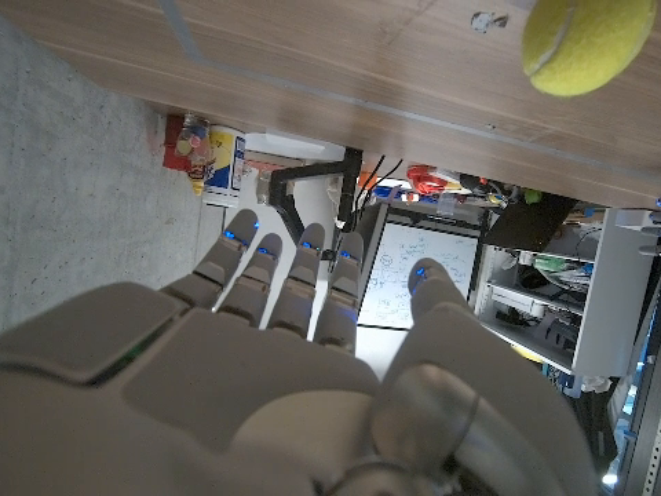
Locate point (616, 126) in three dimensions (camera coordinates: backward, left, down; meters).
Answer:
(-0.372, -0.361, -0.142)

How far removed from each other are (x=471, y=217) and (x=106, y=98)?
244.8cm

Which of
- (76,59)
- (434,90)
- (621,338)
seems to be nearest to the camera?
(434,90)

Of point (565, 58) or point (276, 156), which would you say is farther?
point (276, 156)

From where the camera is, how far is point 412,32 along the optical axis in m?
0.275

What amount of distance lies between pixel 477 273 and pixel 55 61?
2.678 meters

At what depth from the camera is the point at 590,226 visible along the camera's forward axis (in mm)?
1902

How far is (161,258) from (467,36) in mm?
1127

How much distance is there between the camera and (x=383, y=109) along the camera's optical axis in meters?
0.458

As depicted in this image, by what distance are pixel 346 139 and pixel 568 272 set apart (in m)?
2.038

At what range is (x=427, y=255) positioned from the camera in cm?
240.8

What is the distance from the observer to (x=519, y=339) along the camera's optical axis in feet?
7.231

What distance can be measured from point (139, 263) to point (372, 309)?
171.9cm

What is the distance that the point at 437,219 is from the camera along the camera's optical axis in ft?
8.046

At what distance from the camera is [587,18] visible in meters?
0.168

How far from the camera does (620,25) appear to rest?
0.163 meters

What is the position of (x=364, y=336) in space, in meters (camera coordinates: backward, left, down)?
(-2.667, -0.305, 0.728)

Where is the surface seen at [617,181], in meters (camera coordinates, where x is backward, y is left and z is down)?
(-0.597, -0.584, -0.125)

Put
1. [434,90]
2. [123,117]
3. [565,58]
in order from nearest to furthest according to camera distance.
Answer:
[565,58], [434,90], [123,117]

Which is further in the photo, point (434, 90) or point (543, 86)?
point (434, 90)

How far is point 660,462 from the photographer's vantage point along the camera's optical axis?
1674 millimetres

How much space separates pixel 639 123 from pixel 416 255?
81.29 inches

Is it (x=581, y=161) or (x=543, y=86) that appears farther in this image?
(x=581, y=161)
